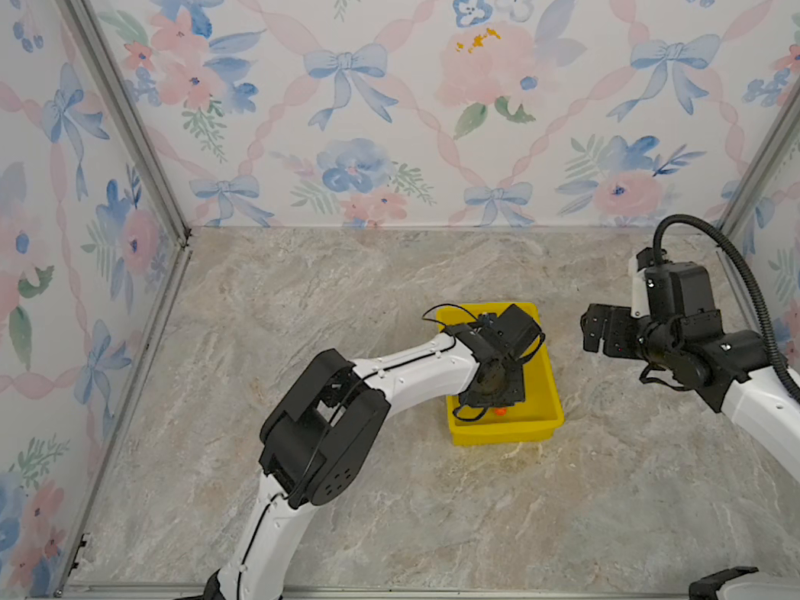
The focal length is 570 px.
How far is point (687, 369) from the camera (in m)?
0.585
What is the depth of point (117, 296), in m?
1.037
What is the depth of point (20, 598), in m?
0.779
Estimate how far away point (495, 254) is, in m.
1.192
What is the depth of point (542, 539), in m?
0.836
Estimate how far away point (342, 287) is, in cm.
113.0
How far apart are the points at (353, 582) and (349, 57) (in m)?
0.824
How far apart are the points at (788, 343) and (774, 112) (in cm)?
42.4
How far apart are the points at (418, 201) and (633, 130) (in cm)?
44.0
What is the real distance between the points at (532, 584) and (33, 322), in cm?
78.1
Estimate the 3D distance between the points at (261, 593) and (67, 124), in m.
0.742
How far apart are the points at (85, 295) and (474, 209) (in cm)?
74.2
